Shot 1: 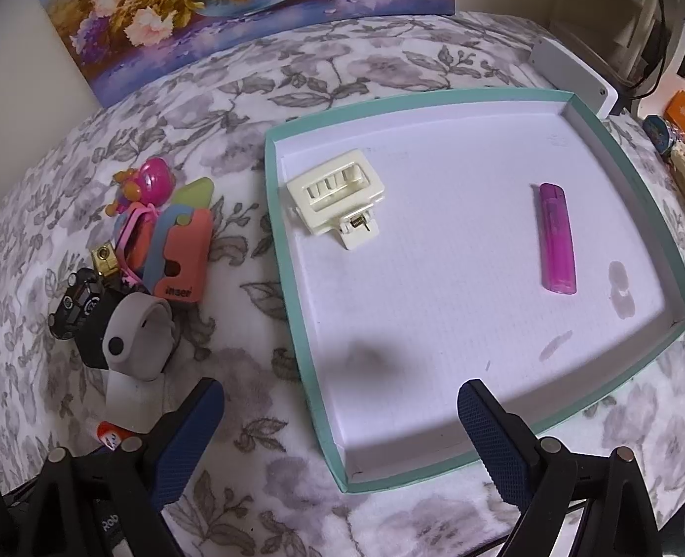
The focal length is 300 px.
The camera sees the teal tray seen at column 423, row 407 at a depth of 148 mm.
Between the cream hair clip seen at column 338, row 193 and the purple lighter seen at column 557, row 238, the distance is 145 mm.
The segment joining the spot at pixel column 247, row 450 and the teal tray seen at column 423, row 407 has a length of 105 mm.
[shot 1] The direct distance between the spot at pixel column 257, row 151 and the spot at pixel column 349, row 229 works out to 121 mm.
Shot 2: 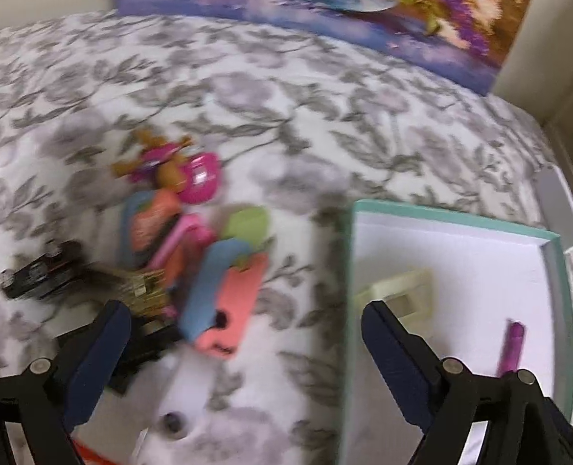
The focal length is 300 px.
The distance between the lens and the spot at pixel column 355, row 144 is 264 mm.
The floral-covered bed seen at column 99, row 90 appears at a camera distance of 242 mm.
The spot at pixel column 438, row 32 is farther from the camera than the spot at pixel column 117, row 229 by 119 mm.
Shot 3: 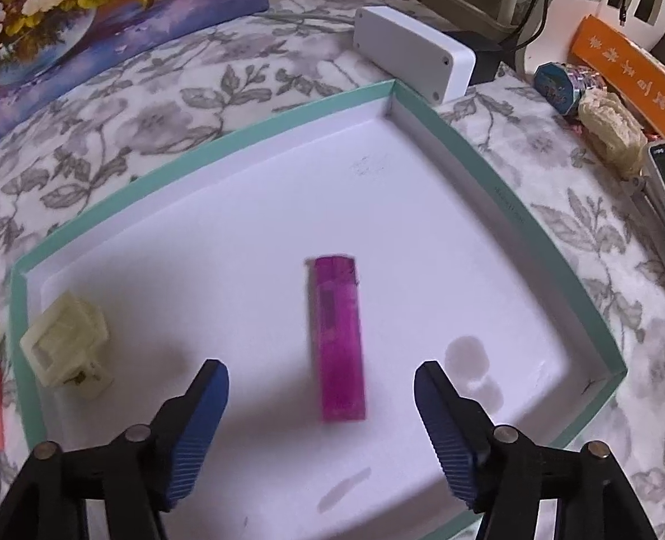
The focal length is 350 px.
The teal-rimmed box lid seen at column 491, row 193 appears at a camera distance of 181 mm.
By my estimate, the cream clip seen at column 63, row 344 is 138 mm from the camera.
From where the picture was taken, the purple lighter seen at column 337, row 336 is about 155 mm away.
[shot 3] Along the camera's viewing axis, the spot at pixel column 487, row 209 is 188 mm out.
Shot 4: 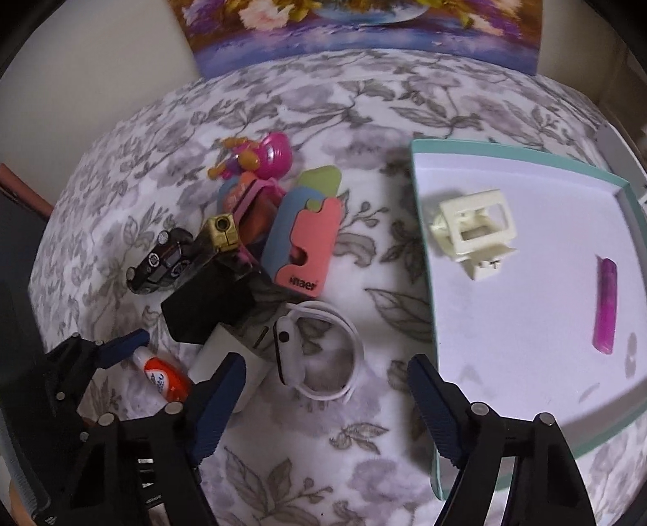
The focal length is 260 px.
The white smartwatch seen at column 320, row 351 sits 153 mm from the camera.
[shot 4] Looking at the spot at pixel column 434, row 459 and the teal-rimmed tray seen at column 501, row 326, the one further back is the teal-rimmed tray seen at column 501, row 326.
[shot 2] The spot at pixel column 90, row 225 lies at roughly 187 mm from the camera.
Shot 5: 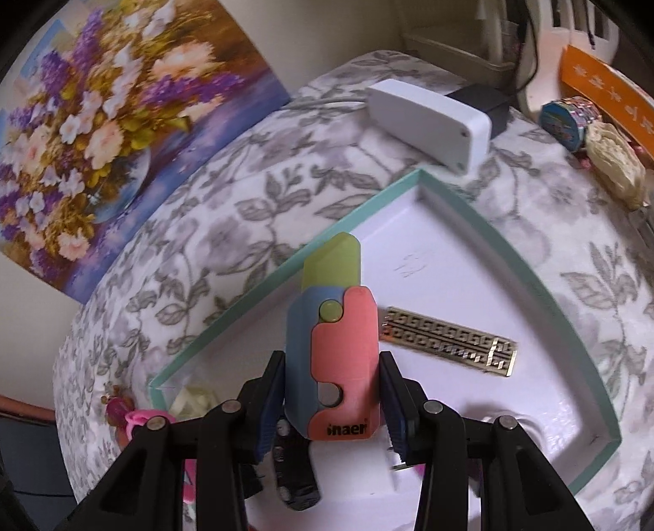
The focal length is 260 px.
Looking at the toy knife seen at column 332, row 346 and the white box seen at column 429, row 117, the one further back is the white box.
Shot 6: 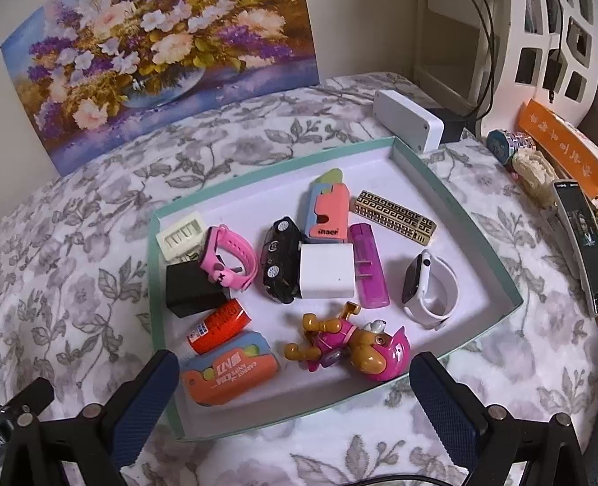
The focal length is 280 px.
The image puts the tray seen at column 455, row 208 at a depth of 239 mm.
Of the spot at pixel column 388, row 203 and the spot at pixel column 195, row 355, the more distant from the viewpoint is the spot at pixel column 388, row 203.
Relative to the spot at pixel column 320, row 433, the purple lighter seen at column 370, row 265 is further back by 60 mm.
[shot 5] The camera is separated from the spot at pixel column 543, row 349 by 111 mm.
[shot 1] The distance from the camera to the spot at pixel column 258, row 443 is 153 mm.
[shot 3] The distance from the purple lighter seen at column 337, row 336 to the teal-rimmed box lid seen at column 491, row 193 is 119 mm.
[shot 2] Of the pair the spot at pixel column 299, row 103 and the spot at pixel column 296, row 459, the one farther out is the spot at pixel column 299, row 103.
